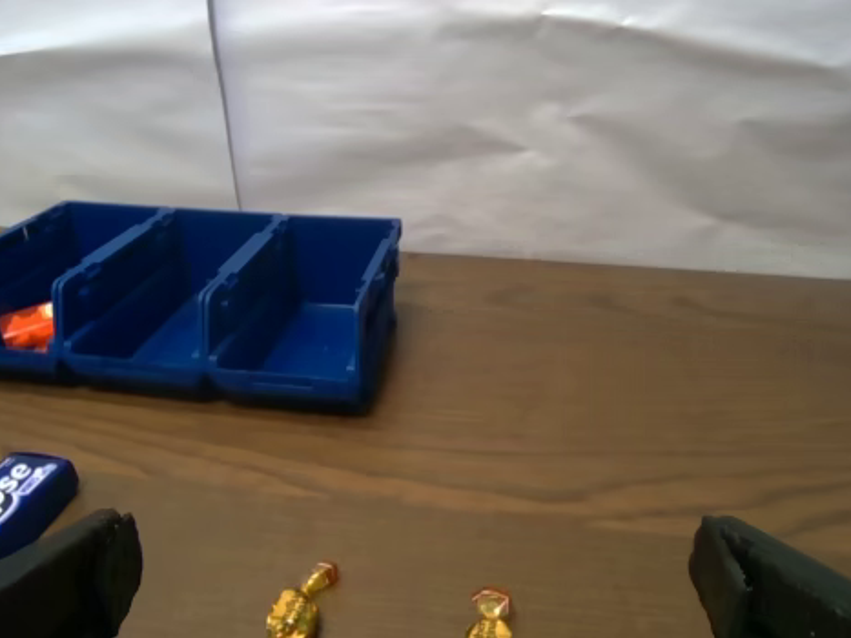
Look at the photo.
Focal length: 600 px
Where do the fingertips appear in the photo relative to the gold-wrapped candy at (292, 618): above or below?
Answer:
Above
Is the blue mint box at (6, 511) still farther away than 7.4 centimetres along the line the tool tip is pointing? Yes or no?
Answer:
Yes
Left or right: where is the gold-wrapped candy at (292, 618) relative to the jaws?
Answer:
Left
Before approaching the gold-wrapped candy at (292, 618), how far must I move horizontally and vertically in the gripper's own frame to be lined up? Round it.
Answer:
Left: 6 centimetres and down: 16 centimetres
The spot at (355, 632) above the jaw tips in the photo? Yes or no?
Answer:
No
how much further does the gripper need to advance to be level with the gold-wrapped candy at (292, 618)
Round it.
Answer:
About 9 centimetres
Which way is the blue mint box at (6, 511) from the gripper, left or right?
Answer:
Left
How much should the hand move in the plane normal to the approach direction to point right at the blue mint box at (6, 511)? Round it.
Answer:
Left: 20 centimetres and down: 14 centimetres
